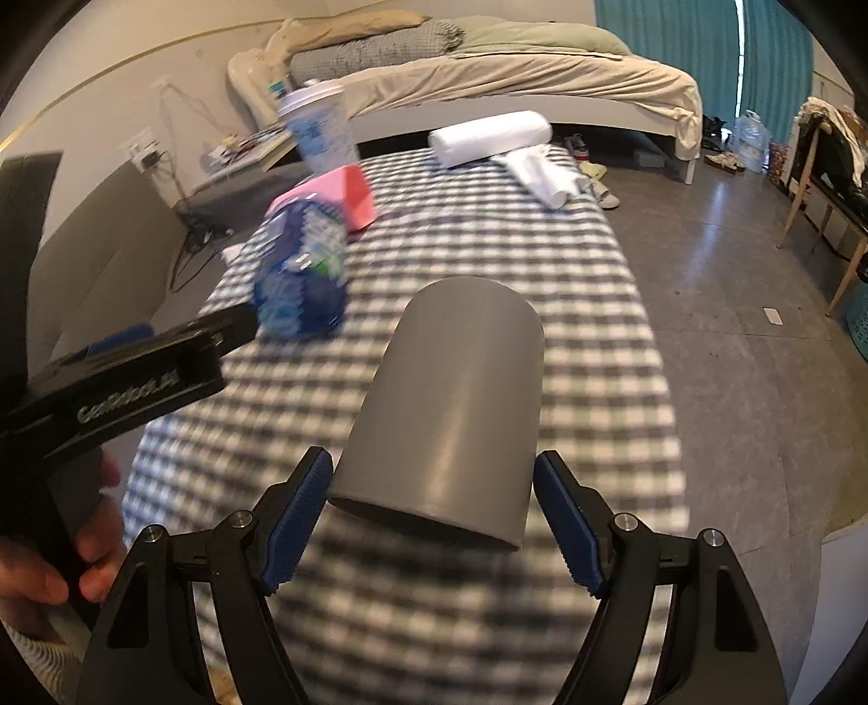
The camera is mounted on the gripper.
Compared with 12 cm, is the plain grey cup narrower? Yes
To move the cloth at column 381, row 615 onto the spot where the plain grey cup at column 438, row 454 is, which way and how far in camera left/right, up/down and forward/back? Right: 2.6 cm, up: 9.2 cm and back: 3.0 cm
